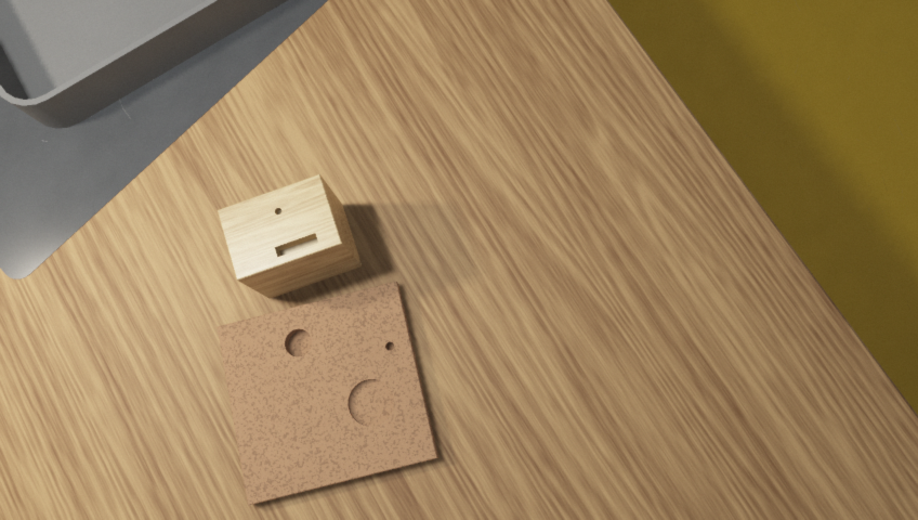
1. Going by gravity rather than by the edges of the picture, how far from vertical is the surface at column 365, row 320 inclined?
Approx. 90°
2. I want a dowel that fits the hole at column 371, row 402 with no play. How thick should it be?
Approx. 1.2 in
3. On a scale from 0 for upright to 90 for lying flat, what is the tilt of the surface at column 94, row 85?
Approx. 0°
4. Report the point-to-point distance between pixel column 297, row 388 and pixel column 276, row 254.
Approx. 3.9 in
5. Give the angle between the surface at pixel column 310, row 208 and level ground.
Approx. 0°
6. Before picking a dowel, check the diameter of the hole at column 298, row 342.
Approx. 0.8 in
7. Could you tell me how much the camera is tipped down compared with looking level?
Approx. 77°
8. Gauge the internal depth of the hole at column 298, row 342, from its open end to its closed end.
Approx. 0.4 in
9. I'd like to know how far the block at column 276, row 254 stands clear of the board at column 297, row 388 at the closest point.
Approx. 0.5 in
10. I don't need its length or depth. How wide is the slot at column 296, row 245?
Approx. 0.3 in
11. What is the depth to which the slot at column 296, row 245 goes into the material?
Approx. 0.4 in
